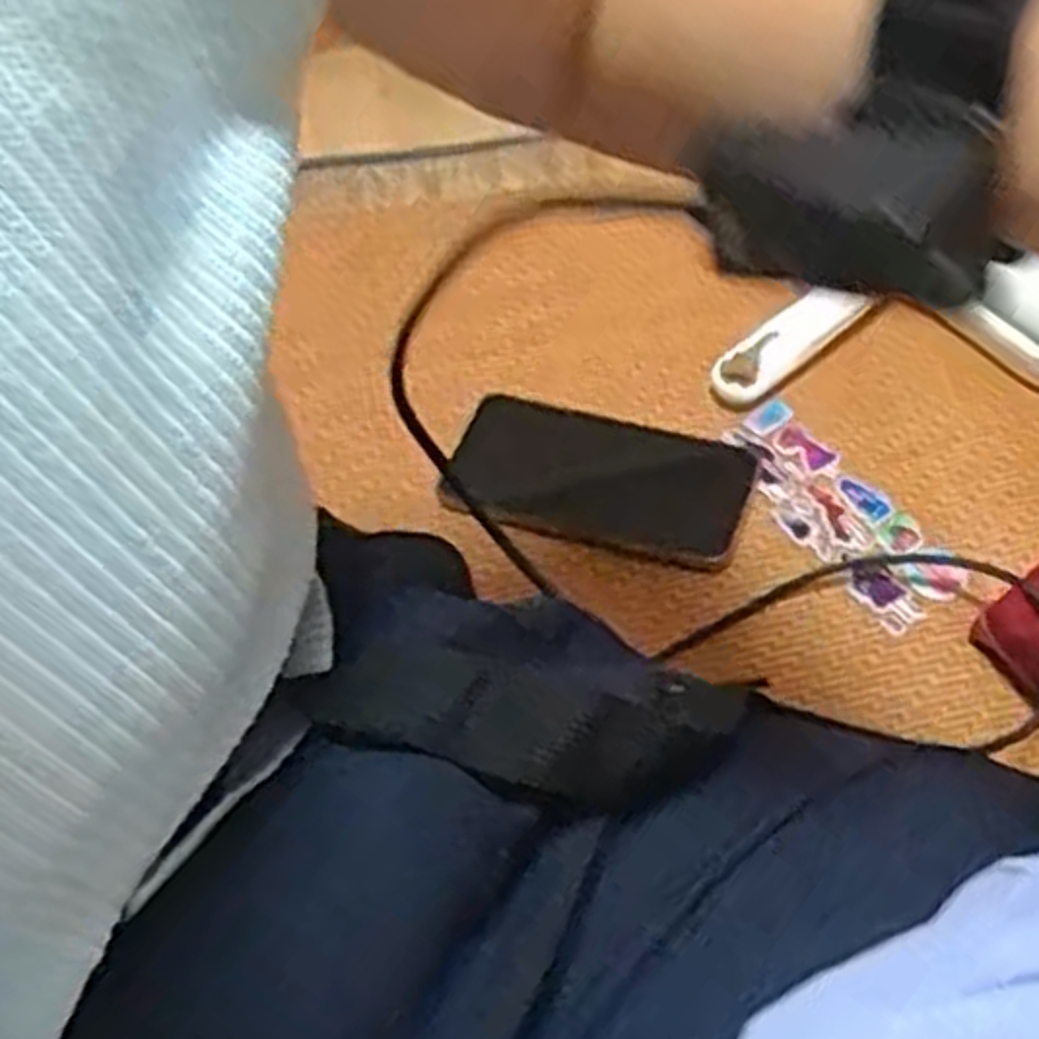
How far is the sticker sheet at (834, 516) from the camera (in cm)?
65.9
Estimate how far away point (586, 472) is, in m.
0.663
